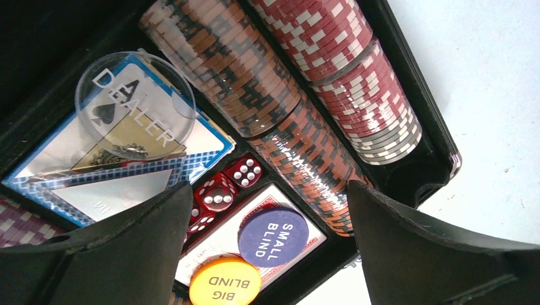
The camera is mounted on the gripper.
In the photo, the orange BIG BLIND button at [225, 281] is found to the left of the gripper.
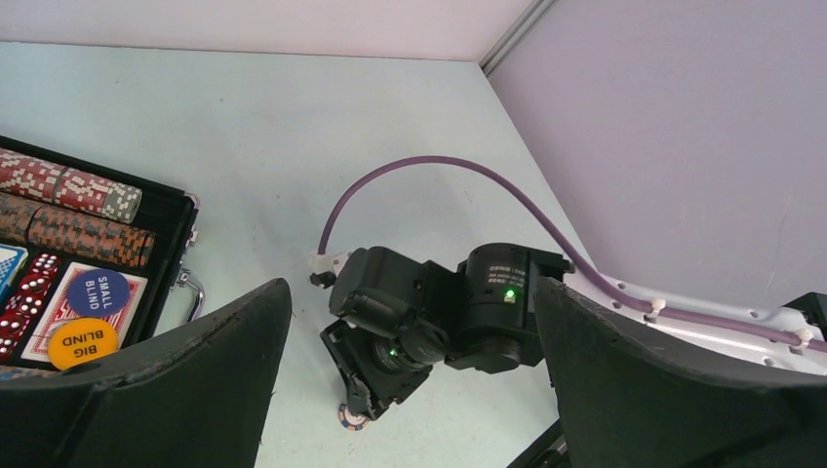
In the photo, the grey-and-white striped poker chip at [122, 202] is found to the left of the gripper.
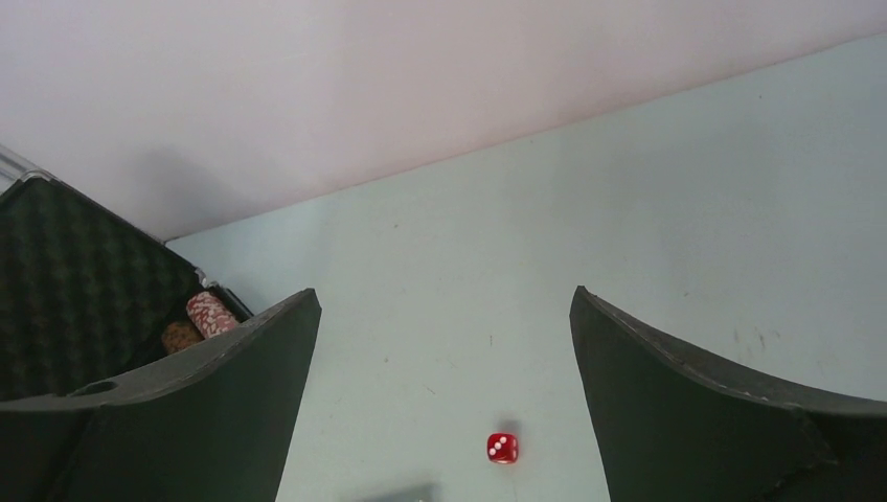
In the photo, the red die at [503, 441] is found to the right of the gripper.
